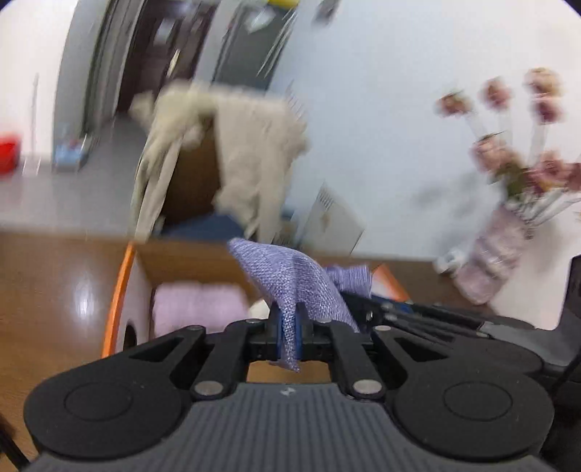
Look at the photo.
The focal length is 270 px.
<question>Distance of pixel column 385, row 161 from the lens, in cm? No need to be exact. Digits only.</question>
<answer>102</answer>
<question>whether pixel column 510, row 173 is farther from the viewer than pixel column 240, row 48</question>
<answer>no</answer>
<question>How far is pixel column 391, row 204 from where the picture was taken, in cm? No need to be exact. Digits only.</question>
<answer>98</answer>
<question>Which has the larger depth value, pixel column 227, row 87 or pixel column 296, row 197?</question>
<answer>pixel column 227, row 87</answer>
